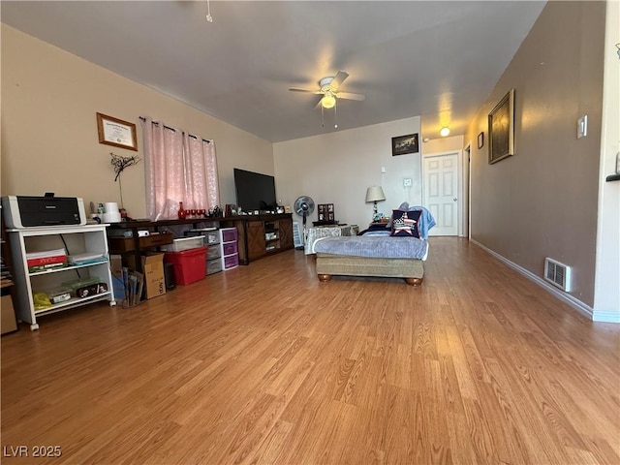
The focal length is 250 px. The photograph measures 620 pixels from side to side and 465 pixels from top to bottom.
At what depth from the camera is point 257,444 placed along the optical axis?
893mm

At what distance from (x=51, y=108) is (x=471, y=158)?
21.3 feet

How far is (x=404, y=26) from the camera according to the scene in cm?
232

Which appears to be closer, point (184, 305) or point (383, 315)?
point (383, 315)

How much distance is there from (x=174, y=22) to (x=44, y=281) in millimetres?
2619

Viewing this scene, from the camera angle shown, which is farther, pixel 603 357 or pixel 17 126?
pixel 17 126

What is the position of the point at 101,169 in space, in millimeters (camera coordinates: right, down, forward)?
(-2301, -699, 2723)

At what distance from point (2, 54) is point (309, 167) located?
445 centimetres

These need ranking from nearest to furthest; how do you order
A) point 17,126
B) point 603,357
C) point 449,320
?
1. point 603,357
2. point 449,320
3. point 17,126

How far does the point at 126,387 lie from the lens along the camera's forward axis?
1236 mm

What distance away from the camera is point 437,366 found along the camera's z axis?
50.3 inches

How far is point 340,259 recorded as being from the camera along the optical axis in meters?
2.88

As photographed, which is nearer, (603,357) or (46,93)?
(603,357)

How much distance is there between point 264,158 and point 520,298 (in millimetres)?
5076

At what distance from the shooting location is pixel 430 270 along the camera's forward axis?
10.4ft

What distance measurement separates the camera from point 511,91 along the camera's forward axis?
114 inches

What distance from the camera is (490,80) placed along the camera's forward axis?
3.44m

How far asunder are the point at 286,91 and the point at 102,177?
2.51 m

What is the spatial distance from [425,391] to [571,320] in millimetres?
1392

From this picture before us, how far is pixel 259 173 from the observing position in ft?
16.6

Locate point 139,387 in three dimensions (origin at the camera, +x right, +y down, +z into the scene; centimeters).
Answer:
(-85, 77, 122)

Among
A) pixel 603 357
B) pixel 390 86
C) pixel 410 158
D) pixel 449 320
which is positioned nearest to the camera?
pixel 603 357

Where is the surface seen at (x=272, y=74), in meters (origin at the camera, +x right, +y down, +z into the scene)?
(-0.45, -1.92, 3.00)
